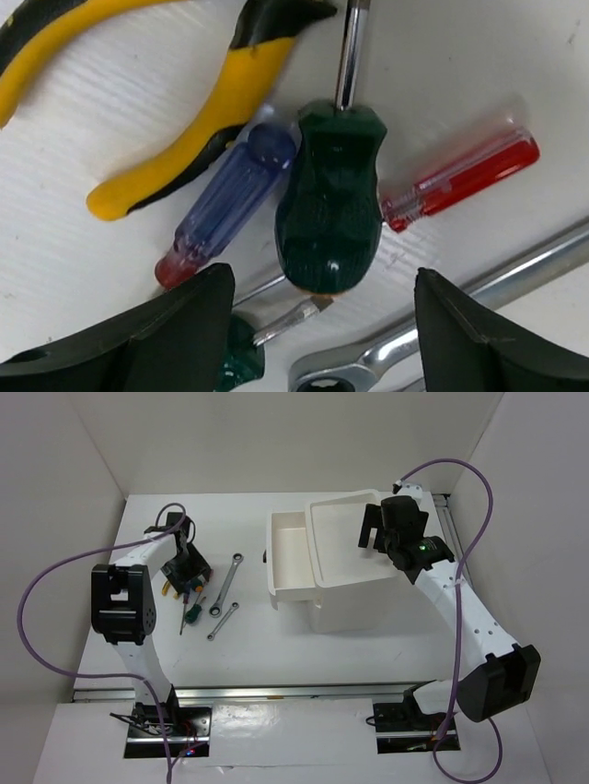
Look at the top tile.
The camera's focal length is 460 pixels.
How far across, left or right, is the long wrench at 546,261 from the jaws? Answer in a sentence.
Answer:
The TCP must translate sideways to align with the long wrench at 546,261, by 91 mm right.
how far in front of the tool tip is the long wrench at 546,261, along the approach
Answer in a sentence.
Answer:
The long wrench at 546,261 lies ahead of the gripper tips, along the gripper axis, by 25 mm.
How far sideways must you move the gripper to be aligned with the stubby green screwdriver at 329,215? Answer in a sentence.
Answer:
The side-to-side move that centers the gripper on the stubby green screwdriver at 329,215 is 3 mm right.
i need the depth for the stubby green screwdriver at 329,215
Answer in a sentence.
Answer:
Looking through the camera, the stubby green screwdriver at 329,215 is about 133 mm away.
